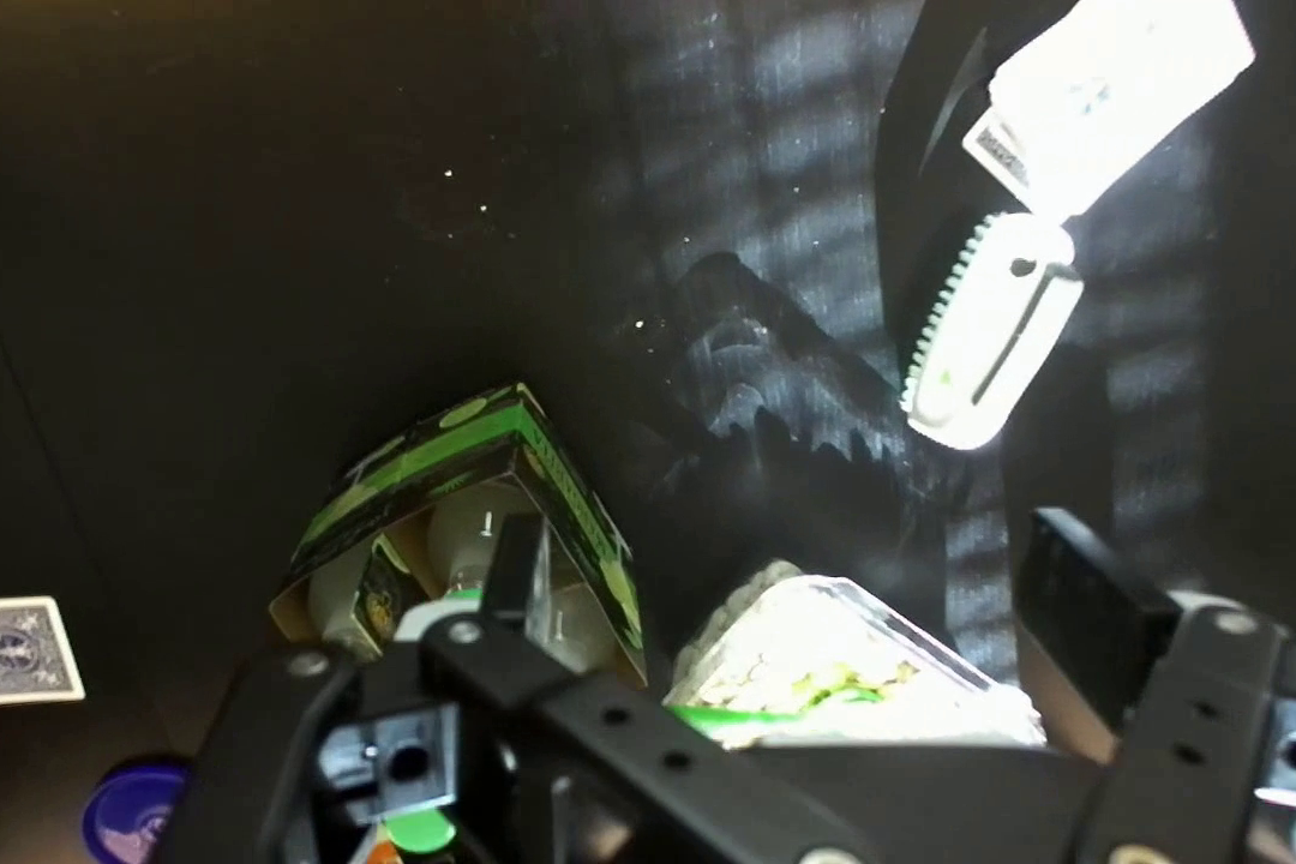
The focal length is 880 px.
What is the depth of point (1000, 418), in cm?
38.2
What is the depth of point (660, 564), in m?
0.47
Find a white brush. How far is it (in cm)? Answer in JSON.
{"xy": [996, 330], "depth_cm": 37.4}
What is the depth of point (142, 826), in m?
0.52
